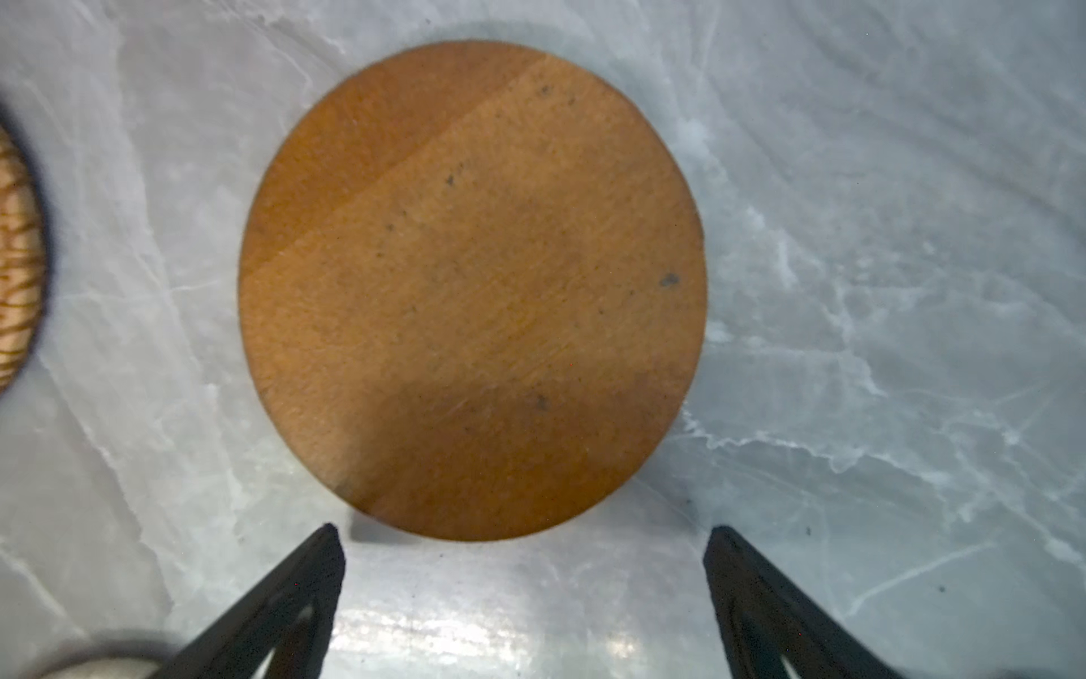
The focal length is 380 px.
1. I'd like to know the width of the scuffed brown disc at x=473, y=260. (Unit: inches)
I'd estimate 4 inches.
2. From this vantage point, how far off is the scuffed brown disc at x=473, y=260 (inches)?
It's 4 inches away.
